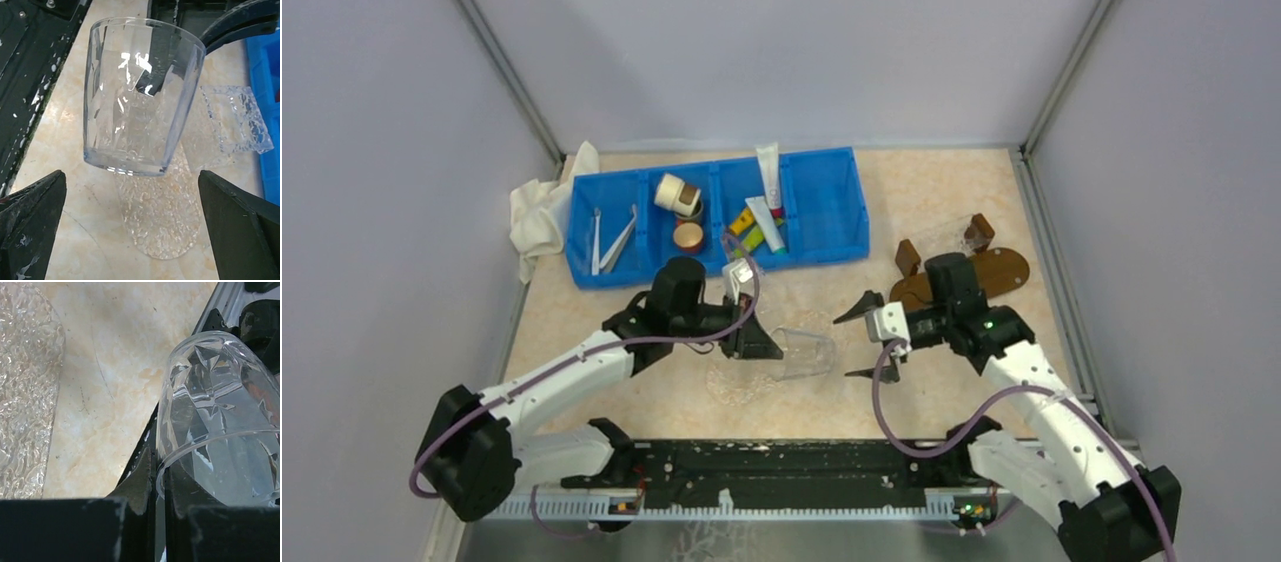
Q1. Compute the depth difference, the spot at pixel <26, 426> minus the cup at <237, 428>. Measure in cm. Just the number.
A1. 14.7

Q2. Find the distance between the spot at pixel <97, 315> and the camera. Measure in cm. Just the number.
A2. 31.3

Q3. I'm wondering how far the spot at pixel <88, 537> is from the cup at <237, 428>. Measure in cm. Just the number.
A3. 8.5

Q4. What's the distance to the spot at pixel <238, 421> from the camera position? Measure in cm. Just the number.
A4. 10.4

Q5. How far is the spot at pixel <202, 372> from me, looking through this camera? Measure in cm. Just the number.
A5. 13.1

Q6. So is the spot at pixel <88, 537> further from the camera than 7cm, would you say? Yes or no?
A6. no

